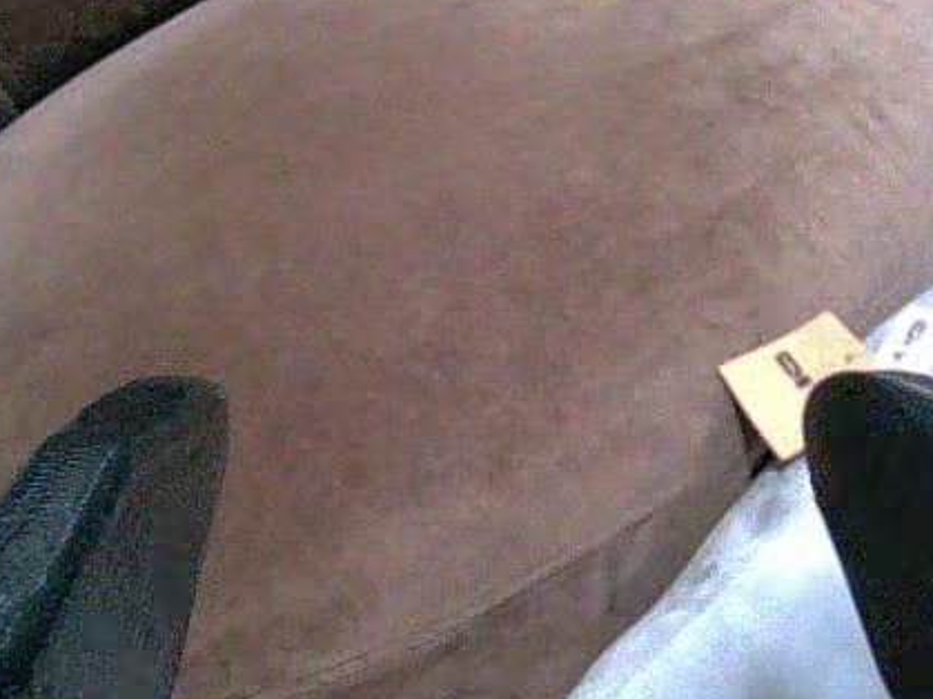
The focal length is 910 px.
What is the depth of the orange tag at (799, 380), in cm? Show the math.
Physical size ~ 5.0 cm
Opposite edges: (750, 417), (858, 338)
Apparent size = sqrt((858 - 750)**2 + (417 - 338)**2) = 134 px
Depth = focal length * physical size / apparent size = 910 * 5.0 / 134 = 34.0 cm
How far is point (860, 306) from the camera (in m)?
0.354
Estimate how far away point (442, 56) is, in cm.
46.7
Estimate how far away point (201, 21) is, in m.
0.616
